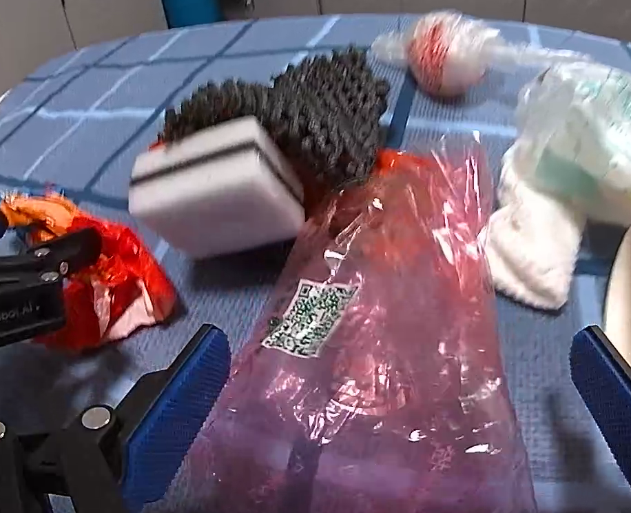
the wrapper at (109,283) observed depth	7 in
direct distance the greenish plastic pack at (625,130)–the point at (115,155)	13 in
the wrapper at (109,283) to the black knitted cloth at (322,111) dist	5 in
